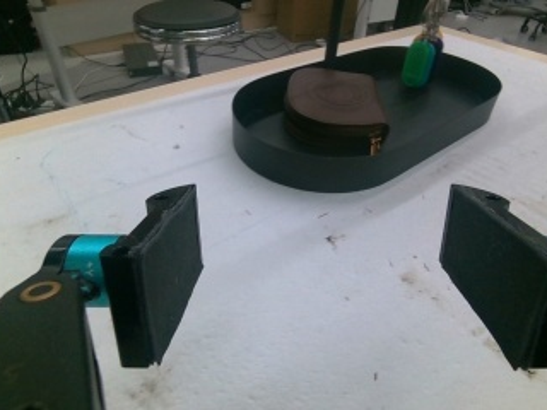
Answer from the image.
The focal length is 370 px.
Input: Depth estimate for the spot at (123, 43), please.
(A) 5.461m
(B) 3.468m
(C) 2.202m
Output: C
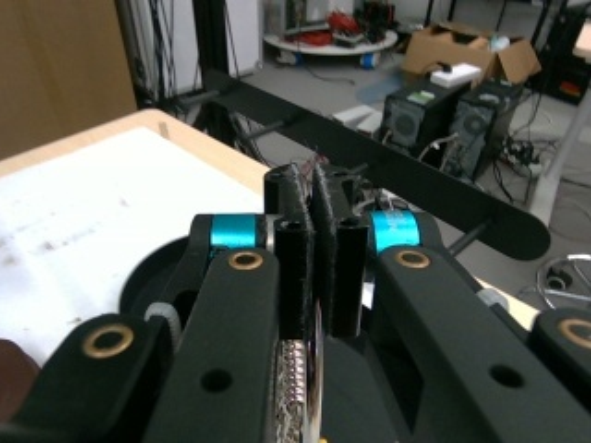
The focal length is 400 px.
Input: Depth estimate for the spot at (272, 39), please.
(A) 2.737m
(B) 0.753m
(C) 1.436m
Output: A
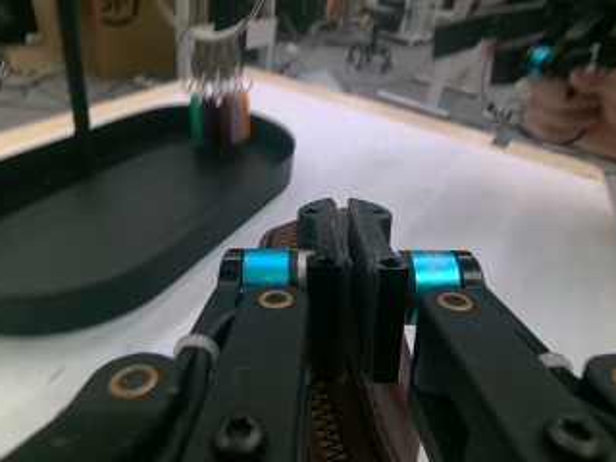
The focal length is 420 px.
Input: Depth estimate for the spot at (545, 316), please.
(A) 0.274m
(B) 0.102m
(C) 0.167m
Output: A
